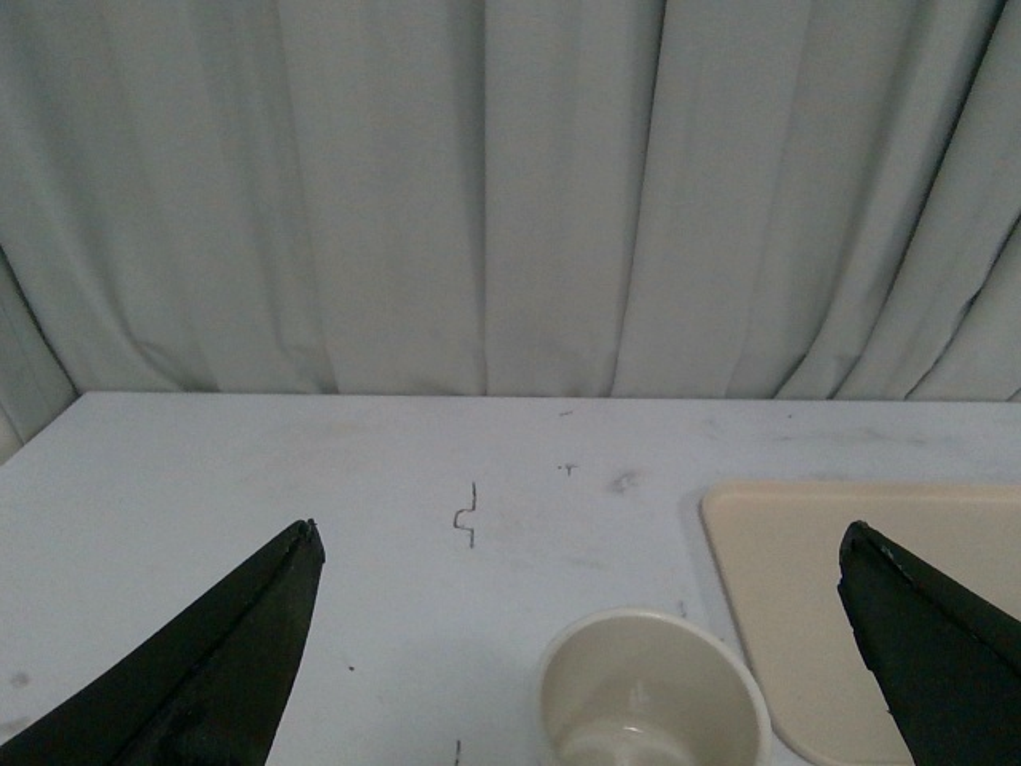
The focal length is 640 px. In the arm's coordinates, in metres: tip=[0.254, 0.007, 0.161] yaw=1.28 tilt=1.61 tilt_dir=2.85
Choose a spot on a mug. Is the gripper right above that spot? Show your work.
Mug: at (651, 694)
Spot straight below the gripper: below the picture
Gap right in the picture ~ 0.067 m
Gap up in the picture ~ 0.130 m
Picture right, in the arm's axes = (cos(yaw), sin(yaw)) = (cos(1.28), sin(1.28)) = (0.287, 0.958)
Picture up, in the arm's axes = (-sin(yaw), cos(yaw)) = (-0.958, 0.287)
Move = gap right * picture right + gap up * picture up = 0.067 * (0.287, 0.958) + 0.130 * (-0.958, 0.287) = (-0.105, 0.101) m
New position = tip + move = (0.254, 0.007) + (-0.105, 0.101) = (0.149, 0.108) m
Length of the move = sqrt((-0.105)**2 + 0.101**2) = 0.146 m
Lined up (within 0.02 m)? 0.146 >= 0.02, so no
